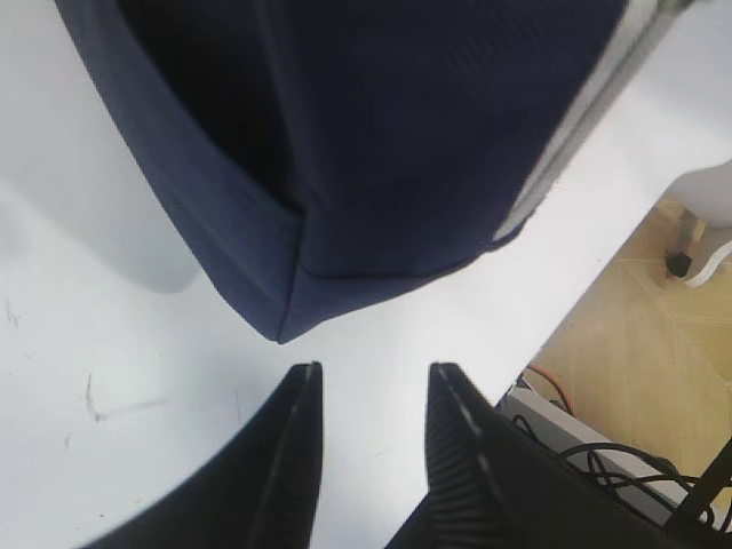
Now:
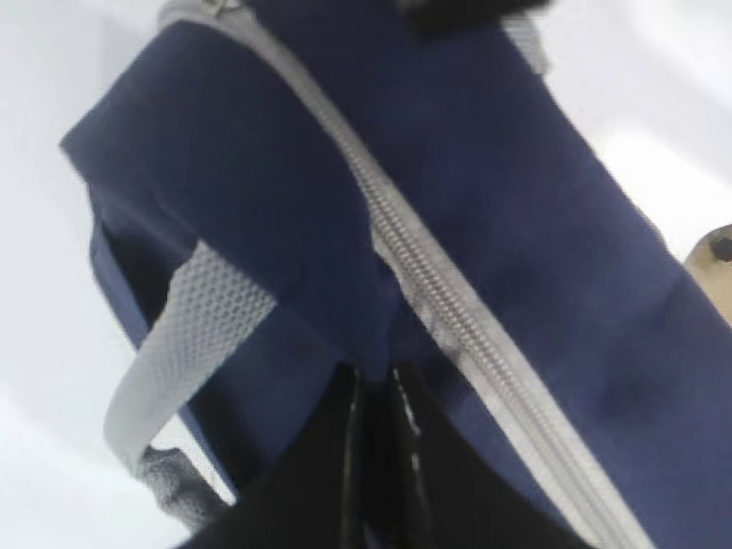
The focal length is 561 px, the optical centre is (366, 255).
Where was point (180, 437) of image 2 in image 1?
[58, 311]
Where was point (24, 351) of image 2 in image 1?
out of view
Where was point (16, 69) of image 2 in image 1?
out of view
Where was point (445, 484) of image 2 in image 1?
on the gripper
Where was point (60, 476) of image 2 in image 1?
out of view
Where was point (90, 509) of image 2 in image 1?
out of view
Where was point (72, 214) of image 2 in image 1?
out of view
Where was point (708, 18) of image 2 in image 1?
out of view
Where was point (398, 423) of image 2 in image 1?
on the gripper
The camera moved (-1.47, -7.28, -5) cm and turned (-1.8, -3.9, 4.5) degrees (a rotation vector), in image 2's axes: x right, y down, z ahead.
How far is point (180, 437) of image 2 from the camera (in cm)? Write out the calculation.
In image 1: (58, 311)
Lens distortion: small
With the camera's turn undone = (58, 311) rotated by (1.8, 3.9, -4.5) degrees = (111, 313)
Shift in y = 313 − 437 = -124 px
Pixels from centre = 313 − 255 = 58 px
Depth = (focal length × move down − pixels from centre × move ahead) / shift = (561 × (-7.28) − 58 × (-5)) / (-124) = (-4084.08 − (-290)) / (-124) = -3794.08 / (-124) = 30.6 cm
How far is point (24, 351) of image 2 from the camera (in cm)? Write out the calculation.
In image 1: out of view, so can't triangulate
Estimated depth ≈ 29.6 cm
